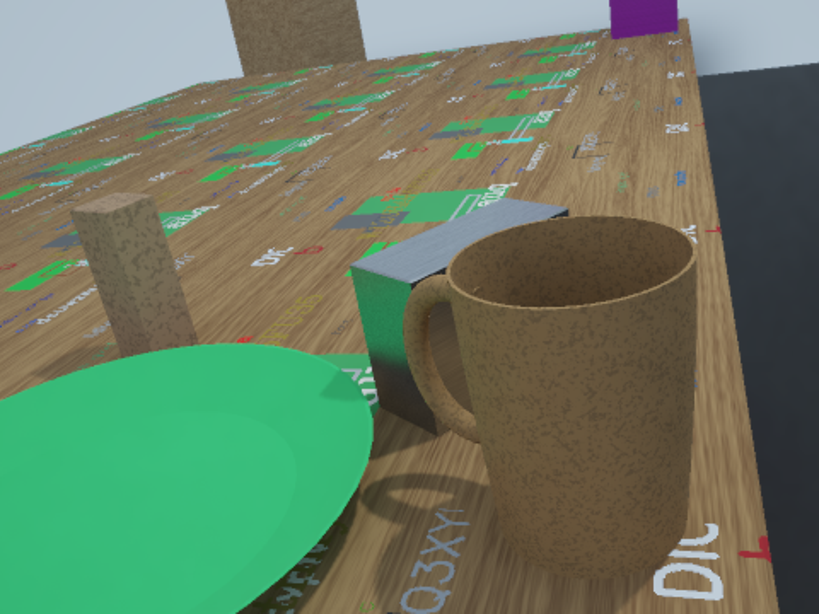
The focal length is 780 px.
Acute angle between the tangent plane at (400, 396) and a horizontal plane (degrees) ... 90
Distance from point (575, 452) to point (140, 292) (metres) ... 0.299
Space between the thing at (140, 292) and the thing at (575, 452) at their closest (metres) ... 0.205
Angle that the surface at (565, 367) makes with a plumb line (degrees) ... 2
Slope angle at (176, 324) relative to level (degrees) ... 90
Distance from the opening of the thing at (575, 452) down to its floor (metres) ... 0.096
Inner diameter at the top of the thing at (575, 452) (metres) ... 0.075
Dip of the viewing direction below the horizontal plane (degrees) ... 23
